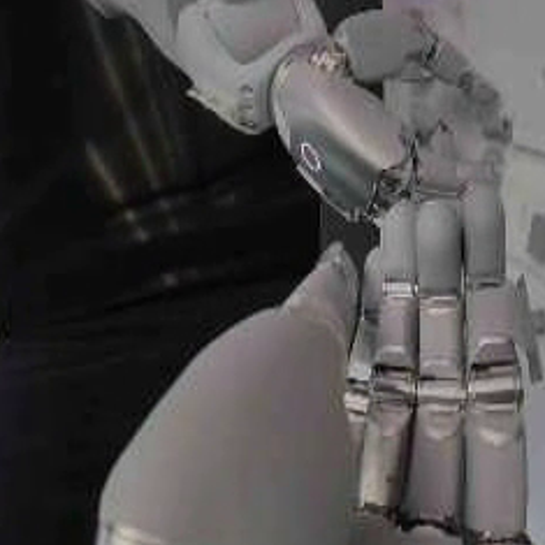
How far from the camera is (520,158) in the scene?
0.576ft

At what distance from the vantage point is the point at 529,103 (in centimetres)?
15.9

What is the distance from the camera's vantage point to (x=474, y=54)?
0.662ft

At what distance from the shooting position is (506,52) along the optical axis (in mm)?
169

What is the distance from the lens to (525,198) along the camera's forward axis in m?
0.18

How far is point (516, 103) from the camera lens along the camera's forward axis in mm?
171

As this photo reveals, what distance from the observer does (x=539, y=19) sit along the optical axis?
13.6 centimetres

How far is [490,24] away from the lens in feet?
0.58
